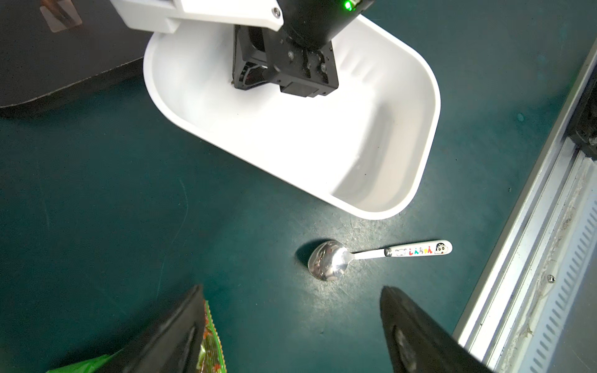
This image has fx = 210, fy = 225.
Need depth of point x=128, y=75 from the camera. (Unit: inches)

approx. 7.9 in

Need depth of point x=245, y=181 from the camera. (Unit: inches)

approx. 8.6 in

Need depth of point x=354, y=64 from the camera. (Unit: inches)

approx. 9.2 in

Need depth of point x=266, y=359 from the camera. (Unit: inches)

approx. 8.0 in

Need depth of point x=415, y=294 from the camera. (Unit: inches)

approx. 9.6 in

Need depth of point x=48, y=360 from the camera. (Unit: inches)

approx. 6.7 in

